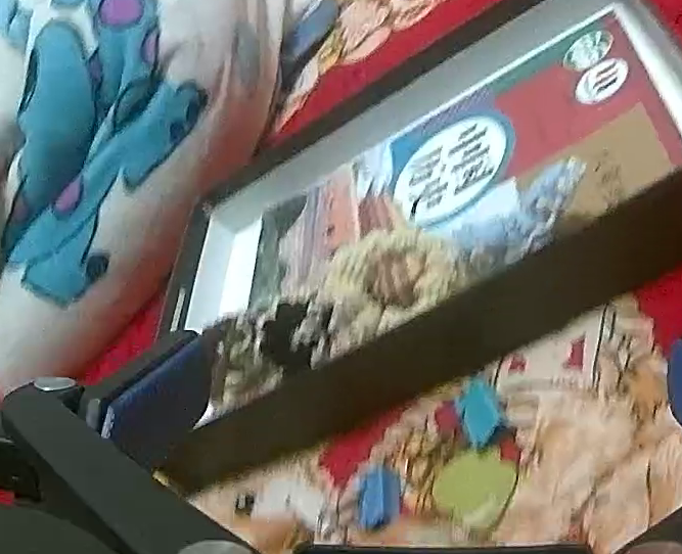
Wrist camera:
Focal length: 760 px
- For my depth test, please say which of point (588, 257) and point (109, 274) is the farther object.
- Point (109, 274)
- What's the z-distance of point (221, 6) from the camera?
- 56.4 cm
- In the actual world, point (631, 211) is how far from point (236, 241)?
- 31.4 cm
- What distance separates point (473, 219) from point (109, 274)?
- 29.1 cm
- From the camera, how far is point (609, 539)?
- 22.0 cm
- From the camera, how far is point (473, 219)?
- 36.5 cm
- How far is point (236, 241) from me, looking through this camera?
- 51.4 cm
